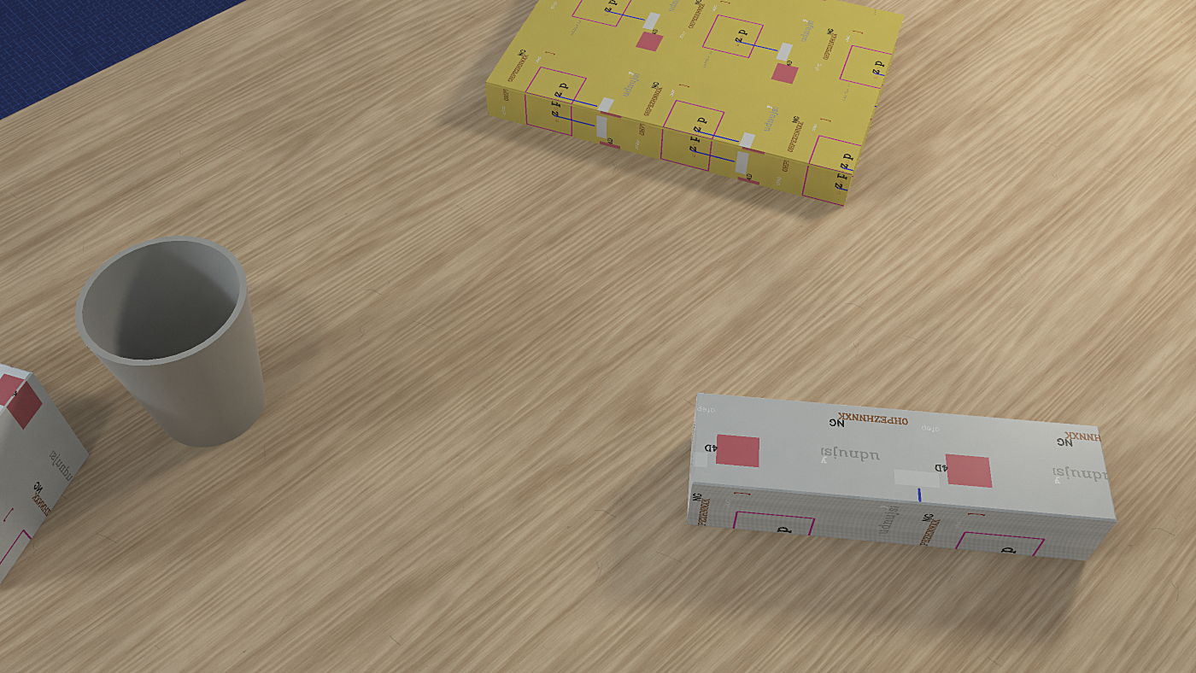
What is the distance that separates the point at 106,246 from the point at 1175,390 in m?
0.56

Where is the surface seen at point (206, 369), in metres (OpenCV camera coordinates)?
(-0.168, 0.014, 0.486)

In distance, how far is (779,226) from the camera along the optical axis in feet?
2.06

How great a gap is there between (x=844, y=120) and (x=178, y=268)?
0.37m

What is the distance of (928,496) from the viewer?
481mm

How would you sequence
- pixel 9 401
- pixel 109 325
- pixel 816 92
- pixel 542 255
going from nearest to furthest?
1. pixel 9 401
2. pixel 109 325
3. pixel 542 255
4. pixel 816 92

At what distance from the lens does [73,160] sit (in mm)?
657

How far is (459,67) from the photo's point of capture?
2.324 ft

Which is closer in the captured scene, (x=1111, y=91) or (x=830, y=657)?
(x=830, y=657)

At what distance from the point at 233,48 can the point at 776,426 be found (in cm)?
44.0

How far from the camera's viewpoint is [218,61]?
71.1cm

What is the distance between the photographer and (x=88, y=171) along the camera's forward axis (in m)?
0.65

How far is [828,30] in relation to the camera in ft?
2.27

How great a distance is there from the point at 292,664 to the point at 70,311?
240 mm

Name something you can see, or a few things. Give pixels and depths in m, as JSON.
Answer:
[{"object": "box", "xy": [899, 476], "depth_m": 0.487}]

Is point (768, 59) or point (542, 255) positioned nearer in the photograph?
point (542, 255)

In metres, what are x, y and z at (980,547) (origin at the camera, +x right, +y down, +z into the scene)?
(0.170, 0.094, 0.504)

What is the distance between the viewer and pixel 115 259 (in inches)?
19.80
